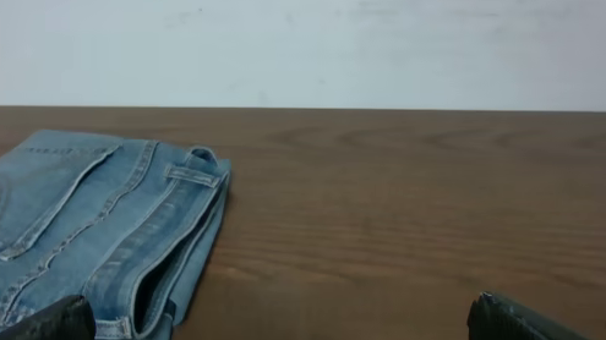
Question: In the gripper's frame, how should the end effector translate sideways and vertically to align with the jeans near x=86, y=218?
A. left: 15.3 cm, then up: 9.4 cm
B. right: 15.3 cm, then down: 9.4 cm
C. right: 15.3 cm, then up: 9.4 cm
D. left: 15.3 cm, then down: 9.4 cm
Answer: D

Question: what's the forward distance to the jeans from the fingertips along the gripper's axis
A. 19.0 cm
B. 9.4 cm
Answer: A

